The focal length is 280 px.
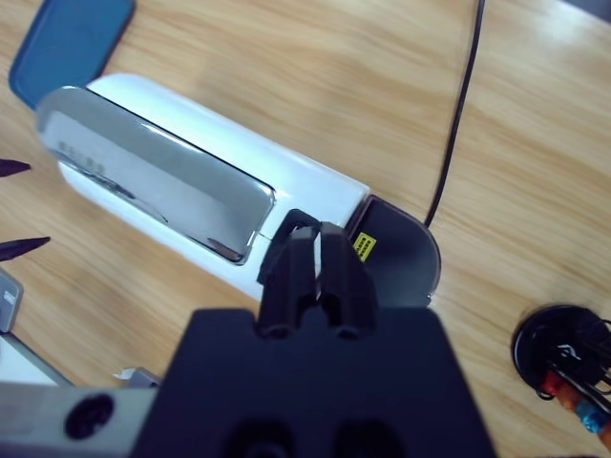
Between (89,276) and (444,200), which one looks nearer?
(444,200)

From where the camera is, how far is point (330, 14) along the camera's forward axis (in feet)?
1.173

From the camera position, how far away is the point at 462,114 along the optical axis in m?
0.336

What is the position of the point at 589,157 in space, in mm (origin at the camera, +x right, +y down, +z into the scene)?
(313, -96, 313)

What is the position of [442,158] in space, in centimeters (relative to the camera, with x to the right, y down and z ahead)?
(15.6, -10.1, 34.2)

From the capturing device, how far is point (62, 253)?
45.8cm

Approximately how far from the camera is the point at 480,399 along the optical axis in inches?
13.84

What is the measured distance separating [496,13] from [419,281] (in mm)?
350

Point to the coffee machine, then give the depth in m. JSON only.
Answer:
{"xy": [181, 192], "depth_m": 0.165}

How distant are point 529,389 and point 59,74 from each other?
813 millimetres

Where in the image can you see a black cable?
(458,104)

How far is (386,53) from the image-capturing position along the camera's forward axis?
34.8cm

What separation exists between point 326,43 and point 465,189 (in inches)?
10.00

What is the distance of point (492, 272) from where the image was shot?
341 mm

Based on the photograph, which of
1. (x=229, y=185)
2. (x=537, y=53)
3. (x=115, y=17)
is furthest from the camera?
(x=115, y=17)

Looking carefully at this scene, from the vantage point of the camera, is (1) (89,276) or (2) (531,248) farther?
(1) (89,276)

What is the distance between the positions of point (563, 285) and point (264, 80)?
0.449m

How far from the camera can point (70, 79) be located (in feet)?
1.429

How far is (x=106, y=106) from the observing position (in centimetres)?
17.4
